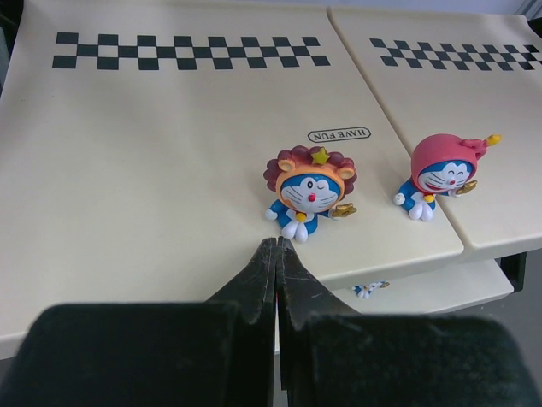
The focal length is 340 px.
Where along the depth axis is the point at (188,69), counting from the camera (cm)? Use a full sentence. The range from the camera to the point at (188,69) is 22.2 centimeters.
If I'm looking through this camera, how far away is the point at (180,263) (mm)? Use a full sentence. The range from the camera to the point at (180,263) is 146 millimeters.
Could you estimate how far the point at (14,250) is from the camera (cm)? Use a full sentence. The point at (14,250) is at a depth of 13.7 centimeters.
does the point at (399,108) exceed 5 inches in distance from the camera Yes
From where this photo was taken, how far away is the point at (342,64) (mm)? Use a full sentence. The point at (342,64) is at a depth of 252 millimeters.
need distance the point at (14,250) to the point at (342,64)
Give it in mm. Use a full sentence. Between the point at (14,250) and the point at (342,64), the distance is 233 millimeters.
